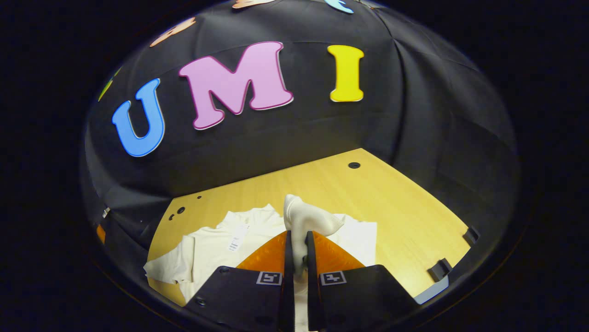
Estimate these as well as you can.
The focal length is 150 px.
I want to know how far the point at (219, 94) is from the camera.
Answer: Its depth is about 37.6 cm.
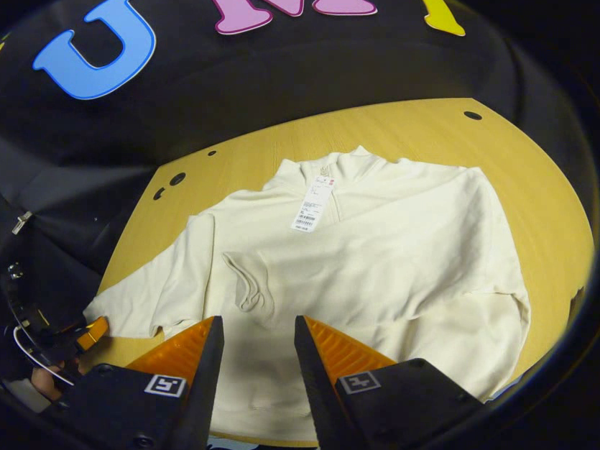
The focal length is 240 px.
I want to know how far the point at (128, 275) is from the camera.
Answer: Its depth is about 40.0 cm.
